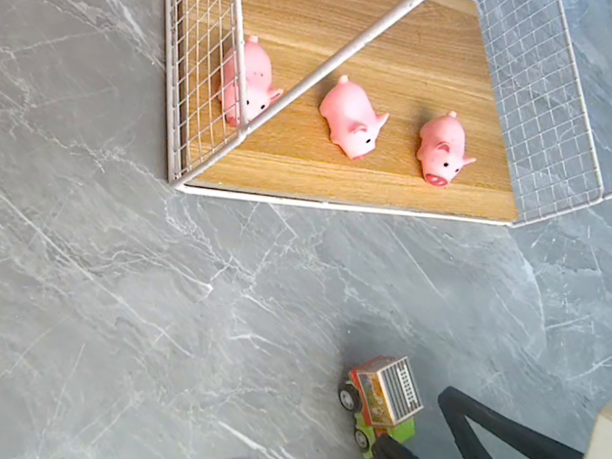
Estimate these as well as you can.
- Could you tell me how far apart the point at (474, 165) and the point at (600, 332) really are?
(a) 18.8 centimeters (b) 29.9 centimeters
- a
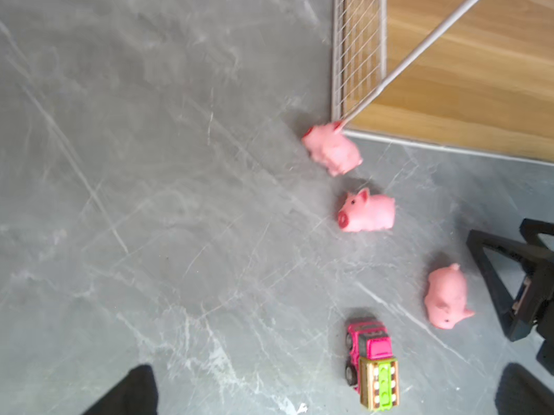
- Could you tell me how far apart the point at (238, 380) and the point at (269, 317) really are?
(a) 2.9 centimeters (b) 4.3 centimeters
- b
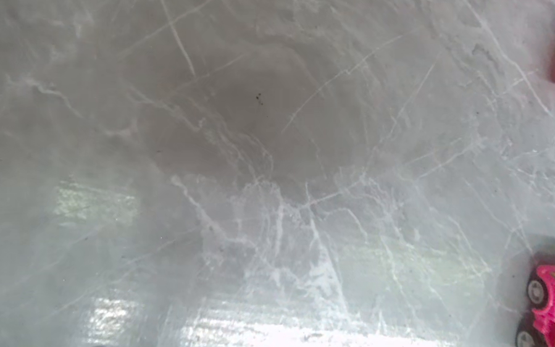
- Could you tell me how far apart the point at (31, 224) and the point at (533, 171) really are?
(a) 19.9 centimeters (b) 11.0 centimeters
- a
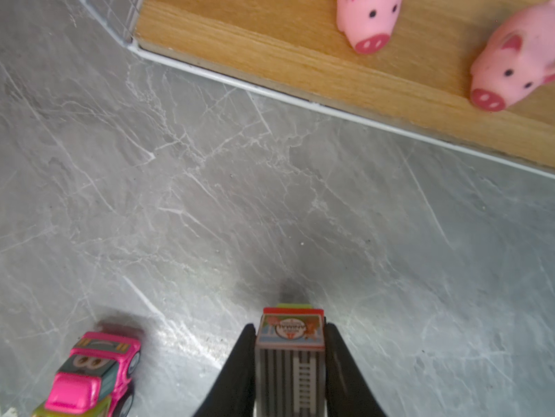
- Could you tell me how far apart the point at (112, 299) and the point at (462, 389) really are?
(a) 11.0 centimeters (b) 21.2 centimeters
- b
